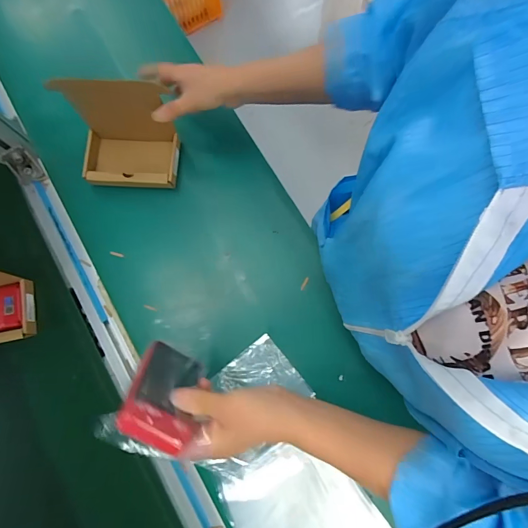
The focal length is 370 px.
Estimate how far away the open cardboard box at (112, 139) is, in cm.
50.0
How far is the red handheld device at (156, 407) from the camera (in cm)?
35.1
